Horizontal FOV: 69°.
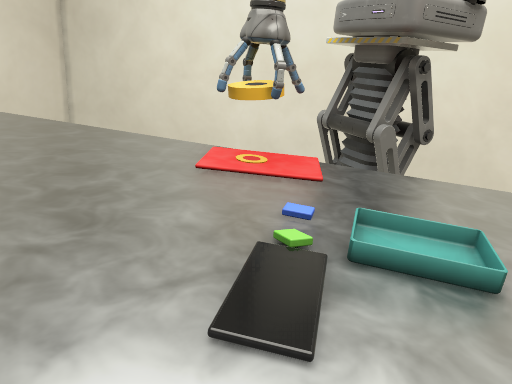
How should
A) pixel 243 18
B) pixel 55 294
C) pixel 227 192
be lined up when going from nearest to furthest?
pixel 55 294 → pixel 227 192 → pixel 243 18

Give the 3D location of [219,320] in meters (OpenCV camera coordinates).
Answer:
(-0.026, 0.091, 0.264)

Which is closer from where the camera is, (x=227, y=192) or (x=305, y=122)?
(x=227, y=192)

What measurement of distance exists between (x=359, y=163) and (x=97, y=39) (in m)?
1.97

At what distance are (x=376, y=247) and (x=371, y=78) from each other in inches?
28.34

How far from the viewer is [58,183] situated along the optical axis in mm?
517

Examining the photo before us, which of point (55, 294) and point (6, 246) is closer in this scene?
point (55, 294)

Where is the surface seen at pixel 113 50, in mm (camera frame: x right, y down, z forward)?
(-868, -862, 2276)

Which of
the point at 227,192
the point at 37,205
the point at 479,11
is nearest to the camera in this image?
the point at 37,205

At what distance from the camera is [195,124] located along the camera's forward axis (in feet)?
7.39

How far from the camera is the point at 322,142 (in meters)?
1.14

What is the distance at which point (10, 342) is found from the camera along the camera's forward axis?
0.24m

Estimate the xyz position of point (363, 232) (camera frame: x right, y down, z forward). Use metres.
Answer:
(0.127, 0.048, 0.441)

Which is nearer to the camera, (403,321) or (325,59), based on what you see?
(403,321)

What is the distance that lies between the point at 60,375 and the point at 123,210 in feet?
0.82

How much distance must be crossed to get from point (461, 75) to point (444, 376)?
1.86 m

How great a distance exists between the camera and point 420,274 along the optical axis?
14.04 inches

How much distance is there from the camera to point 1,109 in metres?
2.06

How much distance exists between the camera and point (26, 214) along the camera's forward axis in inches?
16.40

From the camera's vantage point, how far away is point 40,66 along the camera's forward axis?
88.31 inches

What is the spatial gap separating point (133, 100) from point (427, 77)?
74.05 inches

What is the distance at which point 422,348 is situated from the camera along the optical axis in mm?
266

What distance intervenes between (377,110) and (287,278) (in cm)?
71.1
